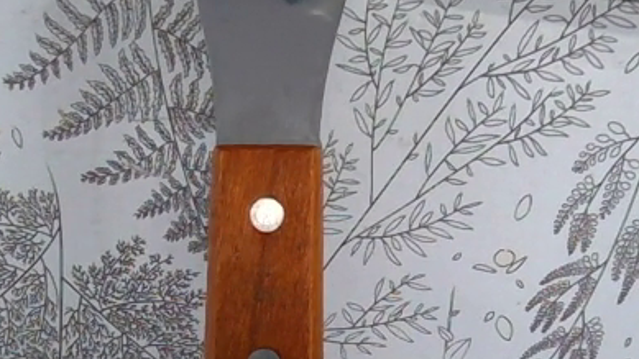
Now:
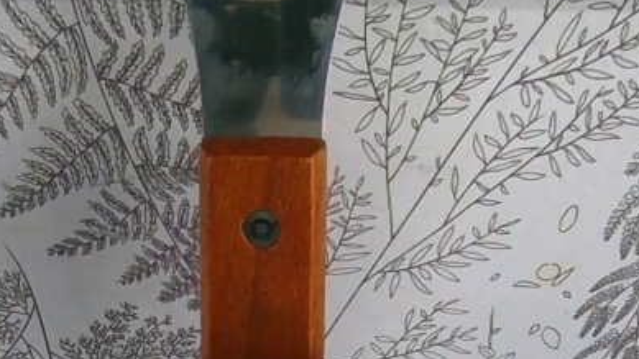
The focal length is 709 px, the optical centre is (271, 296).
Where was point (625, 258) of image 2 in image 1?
[571, 253]
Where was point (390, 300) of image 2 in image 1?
[363, 267]
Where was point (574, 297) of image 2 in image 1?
[526, 287]
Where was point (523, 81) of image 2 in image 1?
[489, 74]
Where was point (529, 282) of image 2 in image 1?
[487, 266]
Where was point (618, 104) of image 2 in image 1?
[567, 105]
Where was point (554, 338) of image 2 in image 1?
[507, 328]
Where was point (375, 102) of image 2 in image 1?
[368, 77]
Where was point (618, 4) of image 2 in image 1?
[567, 18]
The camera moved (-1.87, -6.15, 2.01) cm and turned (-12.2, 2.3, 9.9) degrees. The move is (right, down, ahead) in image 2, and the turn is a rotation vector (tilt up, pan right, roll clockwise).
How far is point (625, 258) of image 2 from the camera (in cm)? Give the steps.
Same point in image 1: (571, 253)
Lens distortion: small
Corrected for the turn = (571, 253) rotated by (12.2, -2.3, -9.9) degrees = (525, 49)
Disparity in y = 49 - 258 = -209 px
Pixels from centre = 49 - 296 = -247 px
Depth = (focal length * move down - pixels from centre * move ahead) / disparity = (709 * (-6.15) - (-247) * 2.01) / (-209) = (-4360.35 - (-496.47)) / (-209) = -3863.88 / (-209) = 18.5 cm
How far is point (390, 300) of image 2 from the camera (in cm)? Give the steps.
Same point in image 1: (363, 267)
Lens distortion: small
Corrected for the turn = (363, 267) rotated by (12.2, -2.3, -9.9) degrees = (317, 100)
Disparity in y = 100 - 300 = -200 px
Pixels from centre = 100 - 296 = -196 px
Depth = (focal length * move down - pixels from centre * move ahead) / disparity = (709 * (-6.15) - (-196) * 2.01) / (-200) = (-4360.35 - (-393.96)) / (-200) = -3966.39 / (-200) = 19.8 cm
